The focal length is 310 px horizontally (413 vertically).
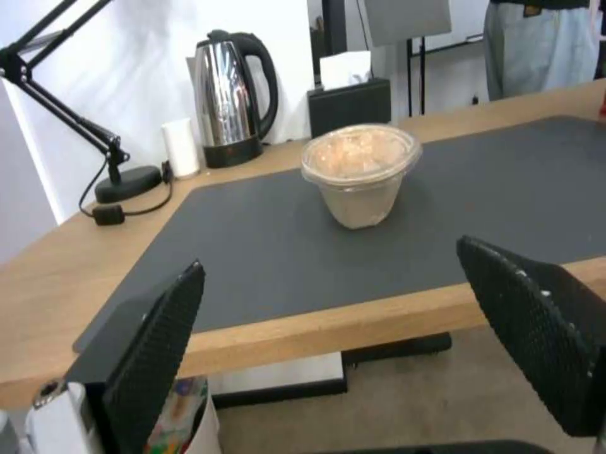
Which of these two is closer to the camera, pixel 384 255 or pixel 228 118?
pixel 384 255

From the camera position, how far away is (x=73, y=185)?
36.00 inches

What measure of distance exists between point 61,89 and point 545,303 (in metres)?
1.093

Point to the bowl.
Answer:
(360, 173)

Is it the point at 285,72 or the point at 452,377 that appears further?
the point at 452,377

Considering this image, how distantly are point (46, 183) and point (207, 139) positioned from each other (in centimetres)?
56.3

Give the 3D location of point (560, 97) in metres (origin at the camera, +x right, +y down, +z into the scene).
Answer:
(0.633, -0.244, 0.750)

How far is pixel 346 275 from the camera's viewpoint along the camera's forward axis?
0.971 feet

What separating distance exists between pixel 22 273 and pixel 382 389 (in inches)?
46.01

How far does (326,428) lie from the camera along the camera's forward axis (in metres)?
1.144

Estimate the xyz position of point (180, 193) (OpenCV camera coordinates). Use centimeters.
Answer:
(-24.7, -5.5, 62.6)

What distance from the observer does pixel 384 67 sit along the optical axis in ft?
9.817

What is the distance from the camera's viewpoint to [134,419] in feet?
0.251

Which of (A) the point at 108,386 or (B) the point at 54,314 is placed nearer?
(A) the point at 108,386

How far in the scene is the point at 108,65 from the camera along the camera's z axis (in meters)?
0.820

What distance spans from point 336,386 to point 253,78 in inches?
37.08

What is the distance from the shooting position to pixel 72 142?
0.877 m

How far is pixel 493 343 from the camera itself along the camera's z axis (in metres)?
1.342
